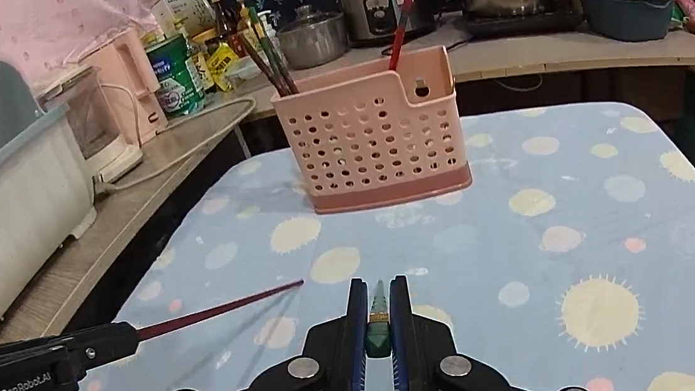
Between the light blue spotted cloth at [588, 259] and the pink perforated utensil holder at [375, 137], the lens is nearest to the light blue spotted cloth.
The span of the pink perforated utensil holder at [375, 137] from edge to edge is 18.1 centimetres.
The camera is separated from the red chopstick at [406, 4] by 38.0 centimetres.
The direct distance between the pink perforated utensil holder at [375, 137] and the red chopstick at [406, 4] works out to 15.0 centimetres.
